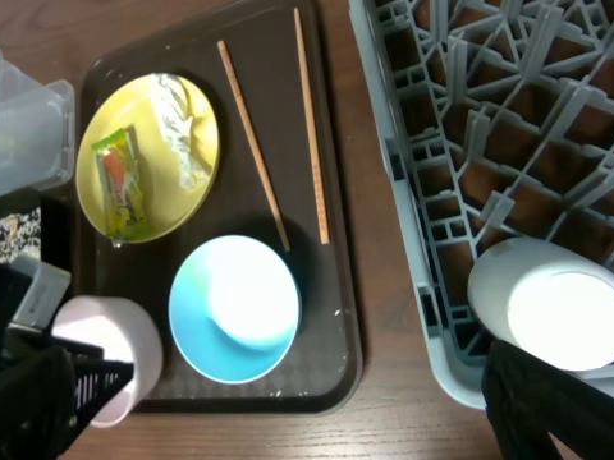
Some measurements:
Someone behind the camera has a finger on the white cup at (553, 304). Should I tell them to slide it left or right to reach the crinkly green-and-orange wrapper?
(A) right
(B) left
=> B
A curtain drawn sideways across the camera's view hides the crinkly green-and-orange wrapper sooner than the white cup. Was it drawn from the left or right?
(A) left
(B) right
=> A
If the image is covered over from the bottom upward, is the white cup hidden before the crinkly green-and-orange wrapper?
(A) no
(B) yes
=> B
